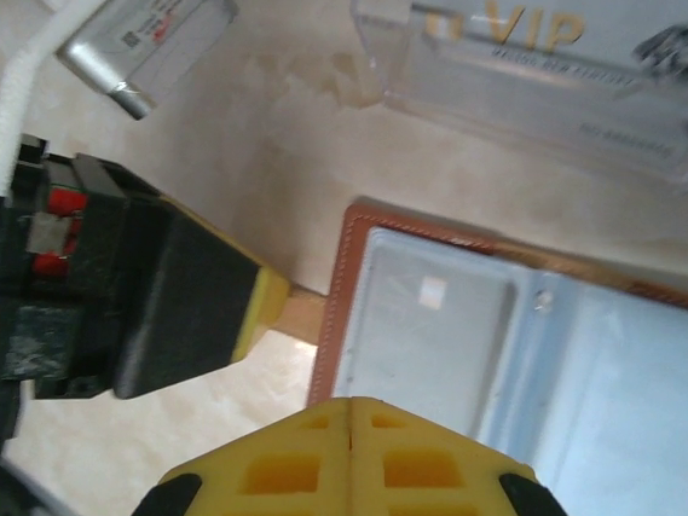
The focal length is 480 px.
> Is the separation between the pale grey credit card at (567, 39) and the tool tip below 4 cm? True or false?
false
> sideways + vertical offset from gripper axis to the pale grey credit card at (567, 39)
5.8 cm to the right, 6.6 cm up
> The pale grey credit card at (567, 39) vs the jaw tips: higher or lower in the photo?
higher
